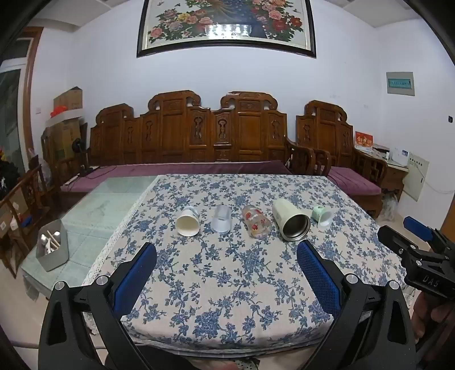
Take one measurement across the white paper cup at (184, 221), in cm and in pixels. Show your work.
Physical span ≈ 7.0 cm
Opposite edges: (175, 223), (199, 220)
Span in the image = √((199 − 175)² + (223 − 220)²) = 24 px
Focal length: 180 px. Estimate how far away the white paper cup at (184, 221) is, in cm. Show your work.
Depth = focal length × physical span / span in the image = 180 × 7.0 / 24 = 52.5 cm
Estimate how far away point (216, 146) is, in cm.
152.9
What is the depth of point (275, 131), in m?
1.499
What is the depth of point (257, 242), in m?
0.476
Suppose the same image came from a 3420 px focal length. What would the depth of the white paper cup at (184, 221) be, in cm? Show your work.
Depth = focal length × physical span / span in the image = 3420 × 7.0 / 24 = 997.5 cm
